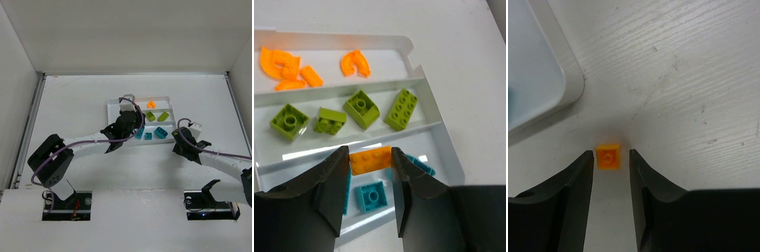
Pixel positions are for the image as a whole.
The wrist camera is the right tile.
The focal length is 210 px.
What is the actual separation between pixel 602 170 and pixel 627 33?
0.102 meters

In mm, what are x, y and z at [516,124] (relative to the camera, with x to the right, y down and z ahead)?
(-88, -1, 148)

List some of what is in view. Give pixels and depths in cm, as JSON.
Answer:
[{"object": "small orange brick", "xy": [607, 156], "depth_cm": 14.8}]

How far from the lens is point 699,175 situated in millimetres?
157

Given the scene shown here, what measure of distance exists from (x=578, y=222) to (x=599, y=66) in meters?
0.100

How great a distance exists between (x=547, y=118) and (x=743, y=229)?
0.150 meters

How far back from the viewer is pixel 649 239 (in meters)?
0.065

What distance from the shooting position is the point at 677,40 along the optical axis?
0.139 m

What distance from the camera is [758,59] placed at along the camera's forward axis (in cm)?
13.9

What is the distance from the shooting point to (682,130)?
0.151m

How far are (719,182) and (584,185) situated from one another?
4.02 inches

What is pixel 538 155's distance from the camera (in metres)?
0.161

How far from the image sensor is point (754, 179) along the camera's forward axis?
6.12 inches

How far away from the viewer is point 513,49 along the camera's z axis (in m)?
0.142

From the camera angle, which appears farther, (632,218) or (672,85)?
(632,218)

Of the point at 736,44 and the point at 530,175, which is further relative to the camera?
the point at 530,175

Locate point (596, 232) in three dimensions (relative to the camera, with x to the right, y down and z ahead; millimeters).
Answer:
(-32, 91, 172)

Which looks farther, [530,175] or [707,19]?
[530,175]
